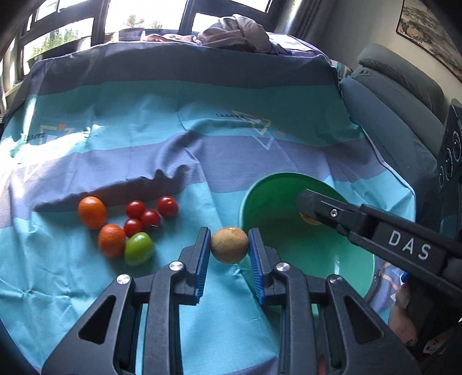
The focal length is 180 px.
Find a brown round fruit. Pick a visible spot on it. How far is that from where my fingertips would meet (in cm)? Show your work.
Where the fingertips would meet: at (231, 235), depth ≈ 13.1 cm
Brown round fruit: at (230, 241), depth ≈ 10.8 cm
Forward = object depth − fingertip depth = 10.8 − 13.1 = -2.3 cm
Right of the fingertips ≈ -0.1 cm
Down from the fingertips ≈ -0.2 cm
Distance = √(forward² + right² + down²) = √((-2.3)² + (-0.1)² + (-0.2)²) = 2.3 cm
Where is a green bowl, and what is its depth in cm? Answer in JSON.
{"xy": [315, 249], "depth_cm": 25.3}
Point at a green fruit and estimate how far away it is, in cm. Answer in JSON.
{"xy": [138, 246], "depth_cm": 17.3}
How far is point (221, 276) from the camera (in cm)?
18.7
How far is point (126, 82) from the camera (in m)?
0.36
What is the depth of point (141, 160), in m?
0.29
